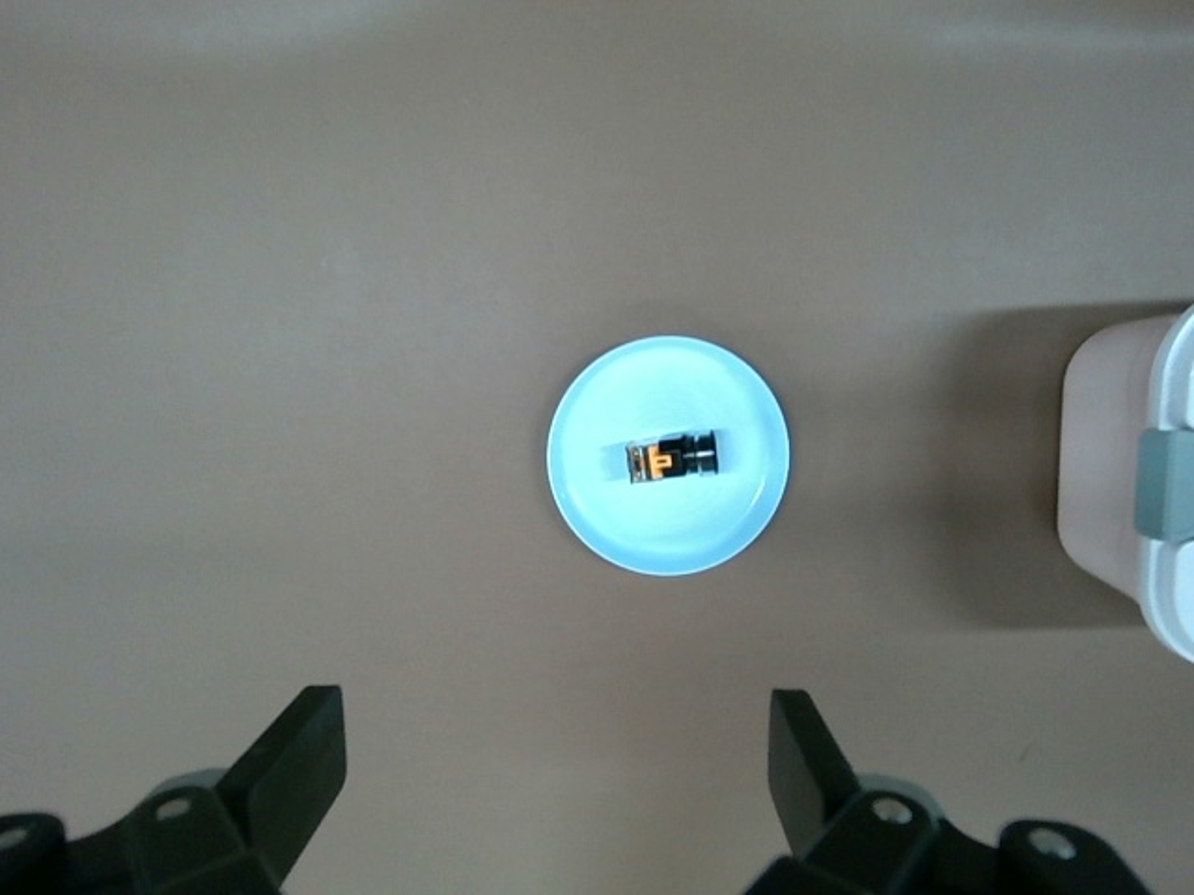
Q: i wonder if the light blue plate seen at [616, 513] is wider than 11 cm
Return JSON.
A: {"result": true}
Q: For this image, determine the depth of the orange switch seen at [672, 455]. (in centimetres) Return JSON.
A: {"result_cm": 53.3}
Q: Which is the far one, the light blue plate seen at [616, 513] or the white lidded box seen at [1122, 467]? Return JSON.
A: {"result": "light blue plate"}
